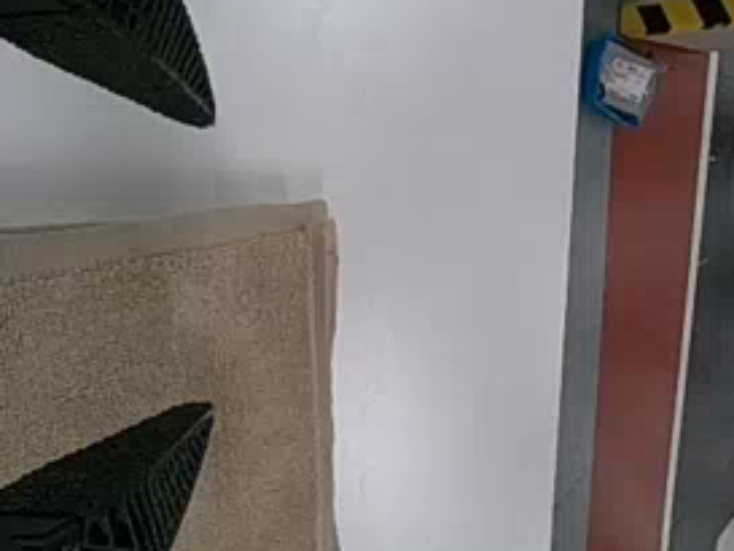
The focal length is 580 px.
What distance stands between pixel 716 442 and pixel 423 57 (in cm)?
396.3

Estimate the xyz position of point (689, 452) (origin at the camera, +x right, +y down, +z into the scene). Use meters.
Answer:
(1.833, 1.015, 3.115)

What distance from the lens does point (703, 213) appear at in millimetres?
2687

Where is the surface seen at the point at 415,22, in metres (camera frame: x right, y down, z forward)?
(0.027, -0.141, 0.319)

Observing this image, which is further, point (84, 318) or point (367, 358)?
point (367, 358)

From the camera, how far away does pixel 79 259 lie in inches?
8.83

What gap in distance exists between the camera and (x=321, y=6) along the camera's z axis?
0.283 metres

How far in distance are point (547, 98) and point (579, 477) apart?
7.363 ft

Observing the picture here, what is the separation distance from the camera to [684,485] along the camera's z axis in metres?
3.158

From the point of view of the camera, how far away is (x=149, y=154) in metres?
0.250

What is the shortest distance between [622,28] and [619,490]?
6.581 ft

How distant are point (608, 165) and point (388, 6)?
76.13 inches

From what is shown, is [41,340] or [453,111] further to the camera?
[453,111]

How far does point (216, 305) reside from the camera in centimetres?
27.1

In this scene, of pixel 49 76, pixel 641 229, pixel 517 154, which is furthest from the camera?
pixel 641 229

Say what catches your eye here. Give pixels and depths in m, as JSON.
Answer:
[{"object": "smoother stitched hem", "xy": [141, 240], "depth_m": 0.236}]

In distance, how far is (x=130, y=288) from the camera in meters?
0.244

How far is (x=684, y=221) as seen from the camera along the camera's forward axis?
2.545 metres
